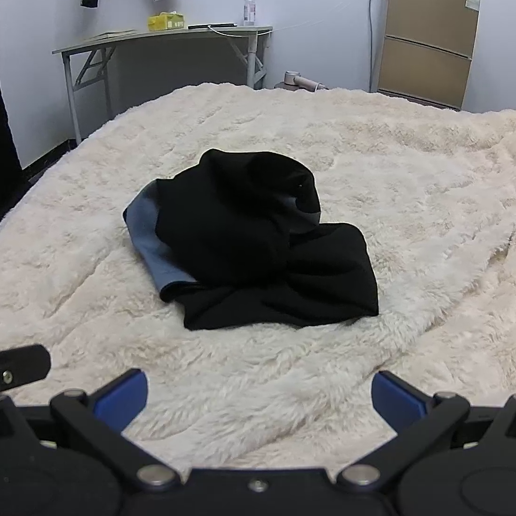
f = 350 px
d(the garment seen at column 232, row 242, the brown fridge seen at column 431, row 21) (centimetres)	130
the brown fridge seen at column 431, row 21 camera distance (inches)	35
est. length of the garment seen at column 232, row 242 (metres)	0.25
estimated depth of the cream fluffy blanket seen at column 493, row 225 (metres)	0.40
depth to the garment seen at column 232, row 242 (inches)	13
